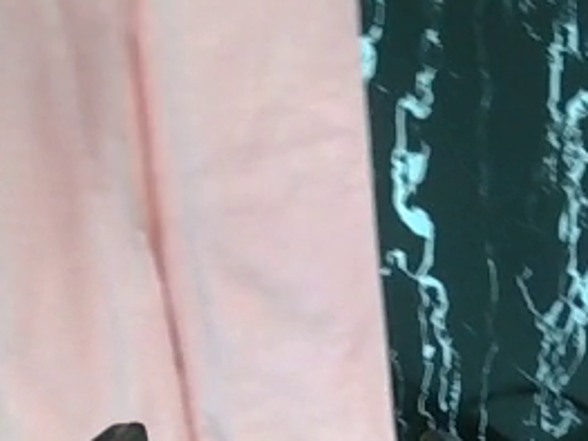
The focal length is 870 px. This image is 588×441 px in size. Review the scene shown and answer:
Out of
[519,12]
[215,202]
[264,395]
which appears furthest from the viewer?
[519,12]

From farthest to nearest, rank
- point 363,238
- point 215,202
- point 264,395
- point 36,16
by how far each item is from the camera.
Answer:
point 363,238 → point 264,395 → point 215,202 → point 36,16

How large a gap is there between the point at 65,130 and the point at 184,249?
65 millimetres

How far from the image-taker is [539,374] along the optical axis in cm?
52.6

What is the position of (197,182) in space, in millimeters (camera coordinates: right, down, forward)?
(-37, -14, 340)

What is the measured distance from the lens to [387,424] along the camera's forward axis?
430 mm

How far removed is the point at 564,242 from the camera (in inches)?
20.44

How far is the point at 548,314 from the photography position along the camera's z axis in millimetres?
522

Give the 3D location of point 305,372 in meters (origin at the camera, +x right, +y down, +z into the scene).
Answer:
(0.005, 0.069, 0.391)

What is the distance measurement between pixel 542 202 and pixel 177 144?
0.248 meters

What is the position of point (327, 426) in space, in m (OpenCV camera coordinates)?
(0.016, 0.097, 0.405)

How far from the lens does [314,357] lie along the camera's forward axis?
39.3 centimetres

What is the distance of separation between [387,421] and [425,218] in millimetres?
103

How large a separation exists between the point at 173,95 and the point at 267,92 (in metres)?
0.044

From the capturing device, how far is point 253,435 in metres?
0.376

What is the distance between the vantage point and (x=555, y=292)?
521 millimetres

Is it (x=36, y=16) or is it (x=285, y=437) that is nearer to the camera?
(x=36, y=16)

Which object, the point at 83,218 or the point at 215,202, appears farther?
the point at 215,202

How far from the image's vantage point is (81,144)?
0.305m

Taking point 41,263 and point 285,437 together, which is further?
point 285,437

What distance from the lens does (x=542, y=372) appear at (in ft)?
1.729

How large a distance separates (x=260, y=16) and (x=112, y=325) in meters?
0.131

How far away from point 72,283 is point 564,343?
0.343 m
